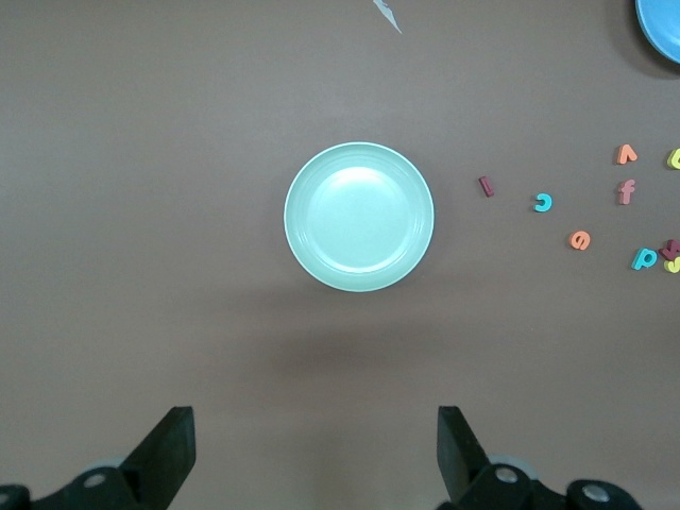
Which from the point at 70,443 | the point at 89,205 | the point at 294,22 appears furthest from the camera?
the point at 70,443

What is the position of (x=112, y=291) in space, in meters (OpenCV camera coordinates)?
(-0.330, 0.046, 0.584)

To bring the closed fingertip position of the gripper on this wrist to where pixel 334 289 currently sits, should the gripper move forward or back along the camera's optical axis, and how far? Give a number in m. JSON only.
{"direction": "forward", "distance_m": 0.416}

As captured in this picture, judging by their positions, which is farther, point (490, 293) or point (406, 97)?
point (490, 293)

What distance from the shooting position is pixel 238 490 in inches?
24.81

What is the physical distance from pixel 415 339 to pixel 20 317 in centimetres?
57.2

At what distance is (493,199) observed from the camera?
0.562 metres

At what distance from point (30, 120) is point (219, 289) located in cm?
33.7

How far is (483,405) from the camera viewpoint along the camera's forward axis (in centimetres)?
60.5

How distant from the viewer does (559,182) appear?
1.831ft

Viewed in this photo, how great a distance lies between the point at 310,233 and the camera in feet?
1.834

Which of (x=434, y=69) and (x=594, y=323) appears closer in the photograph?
(x=434, y=69)

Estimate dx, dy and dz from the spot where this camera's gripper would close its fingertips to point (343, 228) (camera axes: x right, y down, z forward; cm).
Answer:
(1.1, -10.4, 39.7)

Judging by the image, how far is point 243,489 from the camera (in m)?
0.630

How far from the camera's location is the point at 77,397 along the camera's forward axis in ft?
1.998

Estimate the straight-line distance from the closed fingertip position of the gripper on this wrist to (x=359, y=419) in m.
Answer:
0.480

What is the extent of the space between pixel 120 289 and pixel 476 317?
1.669ft

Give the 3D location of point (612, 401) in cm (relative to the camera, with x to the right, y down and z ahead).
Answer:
(39.9, 20.9, 60.4)

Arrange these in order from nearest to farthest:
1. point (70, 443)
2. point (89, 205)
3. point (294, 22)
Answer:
point (294, 22) < point (89, 205) < point (70, 443)

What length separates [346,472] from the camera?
62.4cm

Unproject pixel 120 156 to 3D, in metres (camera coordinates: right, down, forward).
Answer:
(-0.302, -0.140, 0.555)

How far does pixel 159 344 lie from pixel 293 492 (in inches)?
11.98

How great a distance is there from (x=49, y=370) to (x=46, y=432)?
0.101 metres

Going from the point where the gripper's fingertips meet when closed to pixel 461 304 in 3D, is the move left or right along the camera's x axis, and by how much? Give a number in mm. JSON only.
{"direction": "right", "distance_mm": 178}

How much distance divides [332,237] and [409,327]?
170 mm

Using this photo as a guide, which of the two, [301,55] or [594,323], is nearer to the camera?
[301,55]

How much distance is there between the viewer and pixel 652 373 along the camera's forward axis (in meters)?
0.598
